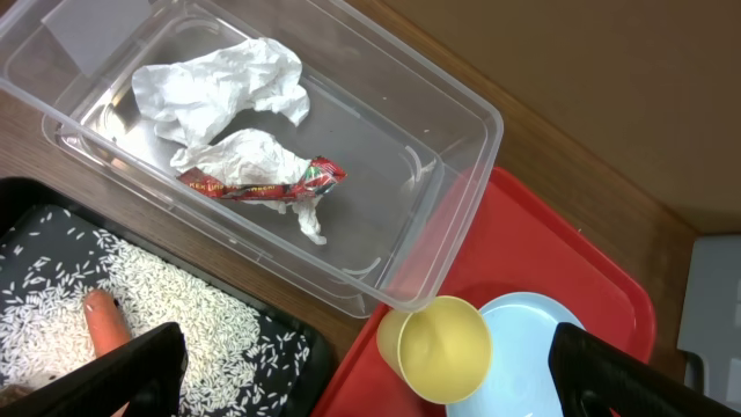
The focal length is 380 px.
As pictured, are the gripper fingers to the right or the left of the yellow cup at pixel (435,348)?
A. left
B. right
A
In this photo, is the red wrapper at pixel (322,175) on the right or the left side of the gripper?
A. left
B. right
A
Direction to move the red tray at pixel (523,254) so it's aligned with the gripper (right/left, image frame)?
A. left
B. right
A
